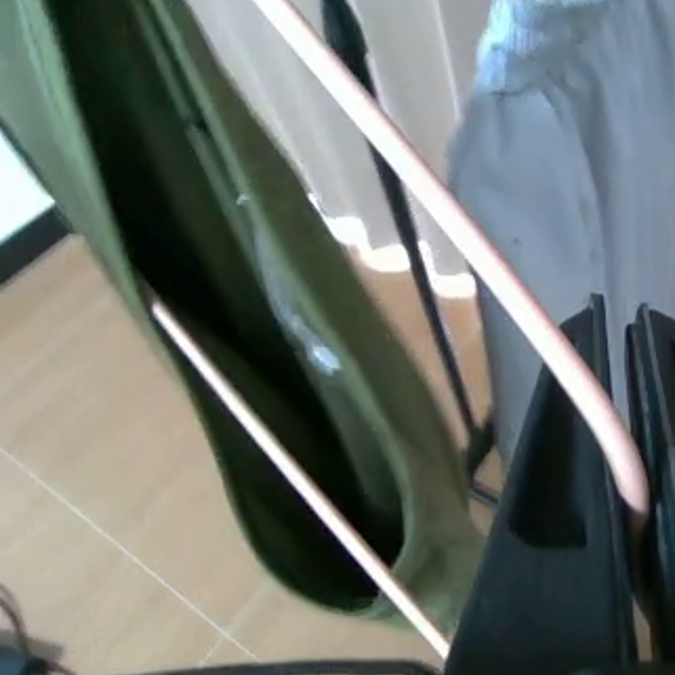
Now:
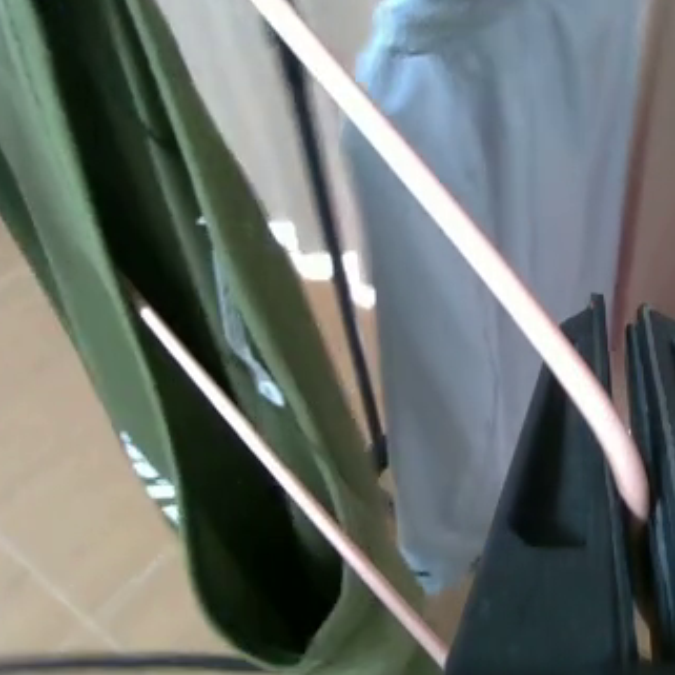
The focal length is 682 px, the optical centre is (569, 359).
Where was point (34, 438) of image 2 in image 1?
[149, 461]
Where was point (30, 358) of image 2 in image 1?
[133, 383]
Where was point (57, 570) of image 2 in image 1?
[189, 587]
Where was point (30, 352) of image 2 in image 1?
[132, 377]
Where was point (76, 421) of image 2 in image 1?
[184, 441]
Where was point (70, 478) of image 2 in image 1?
[187, 497]
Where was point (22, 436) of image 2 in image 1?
[138, 460]
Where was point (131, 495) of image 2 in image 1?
hidden
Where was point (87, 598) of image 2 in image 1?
[219, 611]
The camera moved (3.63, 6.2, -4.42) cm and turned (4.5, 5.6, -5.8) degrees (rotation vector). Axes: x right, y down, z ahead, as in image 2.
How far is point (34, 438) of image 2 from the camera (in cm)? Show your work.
Same point in image 1: (149, 461)
Lens distortion: too large to triangulate
Depth ≈ 128.2 cm
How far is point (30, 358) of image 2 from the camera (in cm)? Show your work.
Same point in image 1: (133, 383)
Lens distortion: too large to triangulate
Depth ≈ 137.5 cm
